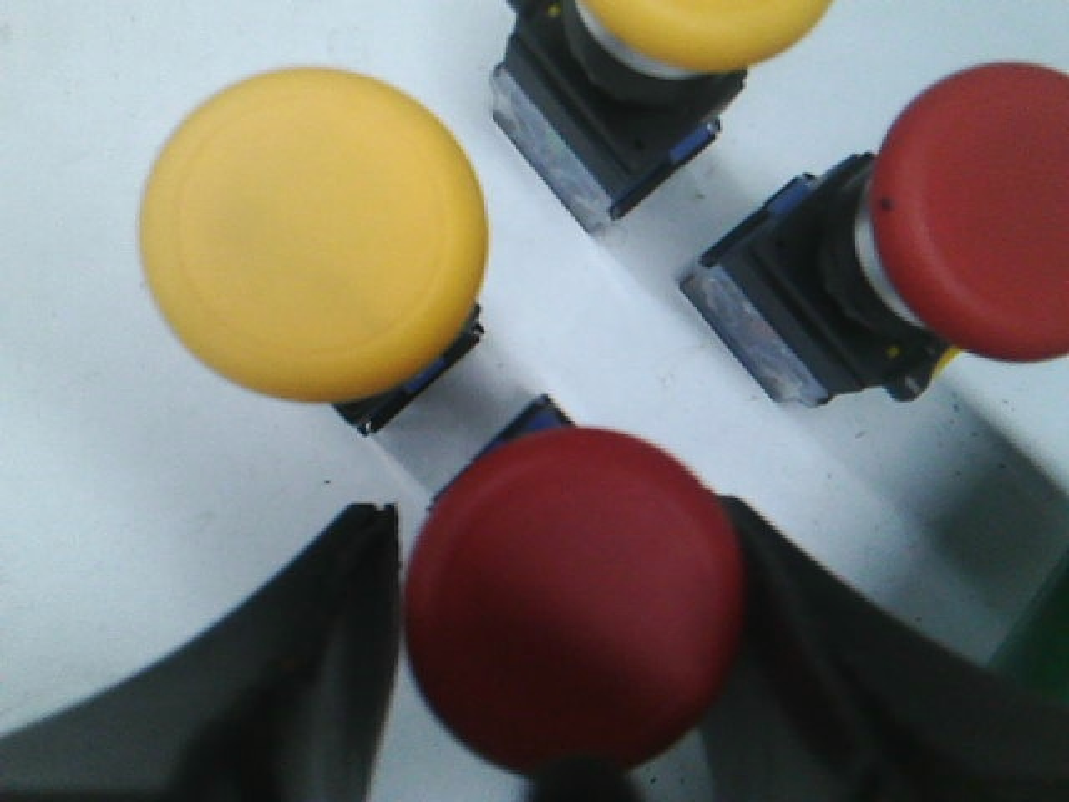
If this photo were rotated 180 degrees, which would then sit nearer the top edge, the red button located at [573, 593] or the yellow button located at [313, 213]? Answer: the red button
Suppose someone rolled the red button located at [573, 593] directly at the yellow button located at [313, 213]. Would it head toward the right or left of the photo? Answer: left
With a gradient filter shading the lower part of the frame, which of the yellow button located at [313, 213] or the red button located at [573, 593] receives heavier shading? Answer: the red button
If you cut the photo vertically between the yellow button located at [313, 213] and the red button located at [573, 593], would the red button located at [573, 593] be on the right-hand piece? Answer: yes
